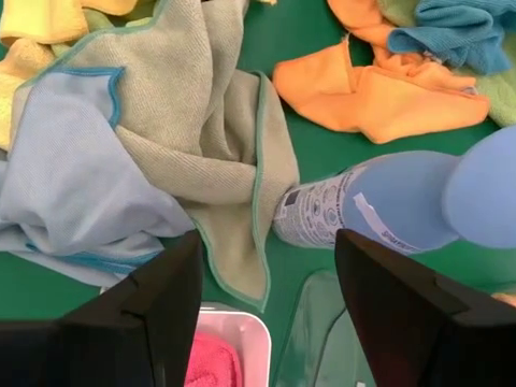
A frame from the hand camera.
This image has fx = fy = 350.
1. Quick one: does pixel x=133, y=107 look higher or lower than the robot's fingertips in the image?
Pixel x=133, y=107 is higher in the image.
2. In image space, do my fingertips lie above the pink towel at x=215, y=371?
Yes.
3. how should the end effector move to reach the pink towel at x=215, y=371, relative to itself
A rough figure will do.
Go 27 millimetres left, 191 millimetres down and 129 millimetres forward.
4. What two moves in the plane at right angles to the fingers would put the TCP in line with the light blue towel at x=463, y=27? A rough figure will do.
About 221 millimetres right and 91 millimetres up.
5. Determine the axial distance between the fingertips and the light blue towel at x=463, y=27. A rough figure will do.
Still 291 millimetres.
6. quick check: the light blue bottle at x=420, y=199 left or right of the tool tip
That's right.
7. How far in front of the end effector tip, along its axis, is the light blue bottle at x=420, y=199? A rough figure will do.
54 millimetres.
